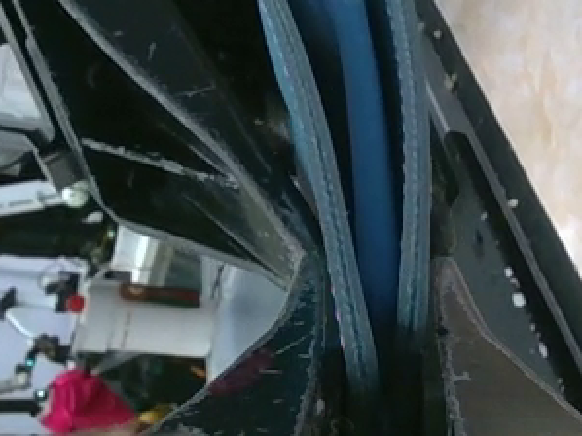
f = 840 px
### Along the viewing direction, how far away is the spot at (234,53)?
20.2cm

### What depth would a depth sensor at the camera report for the spot at (30,345)?
342.6cm

### If you stretched a string from the spot at (30,345) straight to the spot at (458,201), how long would it be?
315.6cm

### How far from the camera would you say the spot at (438,380) is?
9.2cm

